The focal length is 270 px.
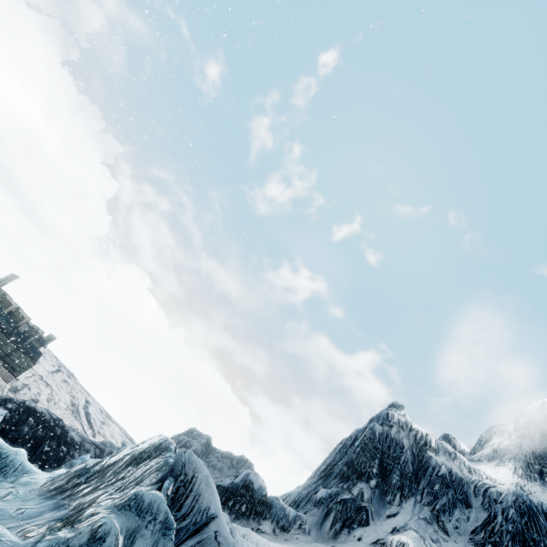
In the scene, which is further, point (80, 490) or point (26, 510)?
point (80, 490)

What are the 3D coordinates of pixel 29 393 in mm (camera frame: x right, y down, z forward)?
(-26375, 12980, 29562)

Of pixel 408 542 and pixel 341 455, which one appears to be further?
pixel 341 455

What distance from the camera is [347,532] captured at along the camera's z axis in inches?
549

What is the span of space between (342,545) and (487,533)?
7.29 metres

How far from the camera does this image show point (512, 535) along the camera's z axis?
43.5ft

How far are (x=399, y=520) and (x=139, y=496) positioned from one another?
17.1 meters

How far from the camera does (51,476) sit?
558 centimetres

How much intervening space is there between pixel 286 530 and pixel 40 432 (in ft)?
56.7

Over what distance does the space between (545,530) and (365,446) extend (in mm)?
9103

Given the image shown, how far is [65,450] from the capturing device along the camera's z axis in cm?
2005

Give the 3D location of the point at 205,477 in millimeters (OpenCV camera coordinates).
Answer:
(-1420, 4259, 5715)

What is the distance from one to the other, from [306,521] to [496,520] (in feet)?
31.4

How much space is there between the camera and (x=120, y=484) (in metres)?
5.11

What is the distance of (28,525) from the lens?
4195 millimetres

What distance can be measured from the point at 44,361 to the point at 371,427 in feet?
169

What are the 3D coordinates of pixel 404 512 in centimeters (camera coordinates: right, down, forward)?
(740, 1347, 1542)

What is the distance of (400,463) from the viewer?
59.9ft

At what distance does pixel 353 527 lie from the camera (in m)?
14.1

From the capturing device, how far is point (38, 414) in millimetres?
18953

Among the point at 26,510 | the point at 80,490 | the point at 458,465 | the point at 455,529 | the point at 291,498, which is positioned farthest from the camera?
the point at 458,465

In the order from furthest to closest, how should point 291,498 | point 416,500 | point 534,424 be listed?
point 534,424, point 291,498, point 416,500

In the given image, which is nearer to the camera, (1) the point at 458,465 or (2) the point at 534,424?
(1) the point at 458,465
